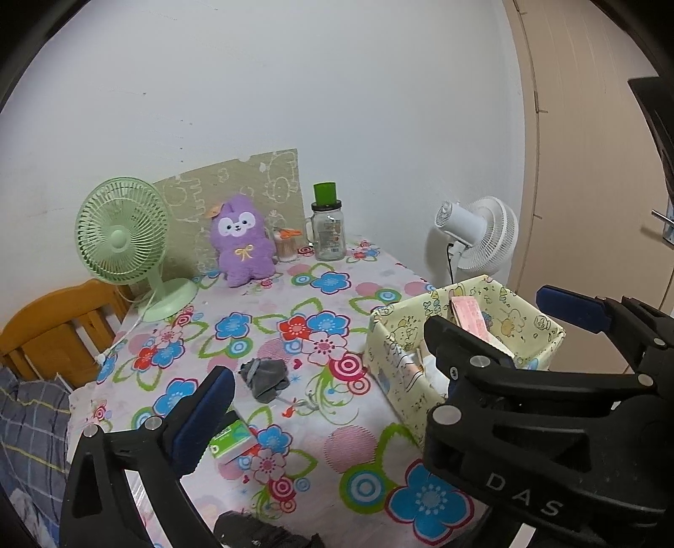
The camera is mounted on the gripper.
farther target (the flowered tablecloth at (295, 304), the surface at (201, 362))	the flowered tablecloth at (295, 304)
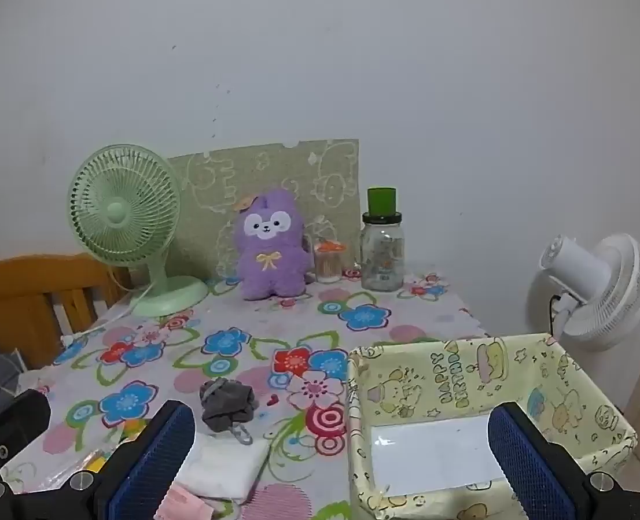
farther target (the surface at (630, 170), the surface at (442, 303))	the surface at (630, 170)
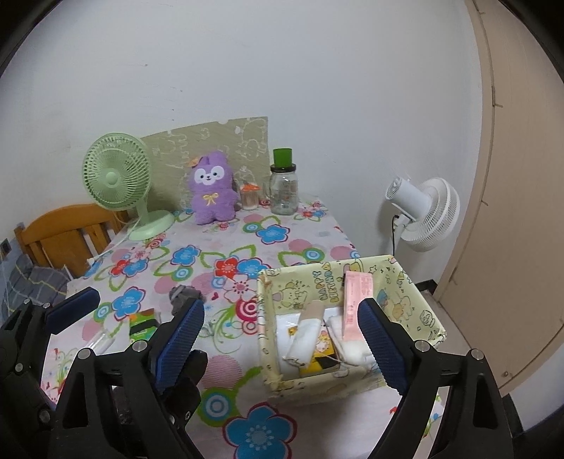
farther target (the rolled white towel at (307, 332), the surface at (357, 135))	the surface at (357, 135)
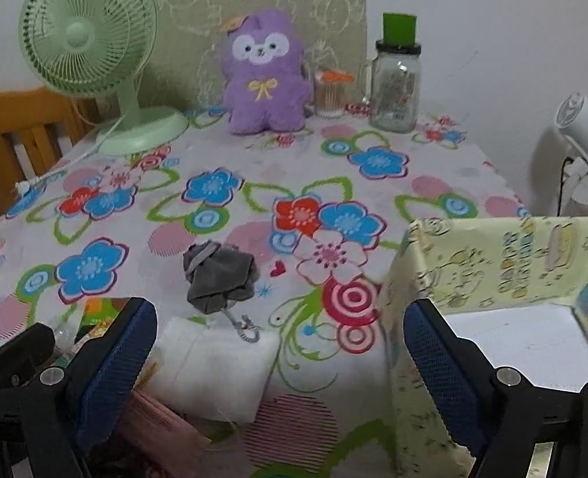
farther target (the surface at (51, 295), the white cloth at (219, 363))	the surface at (51, 295)
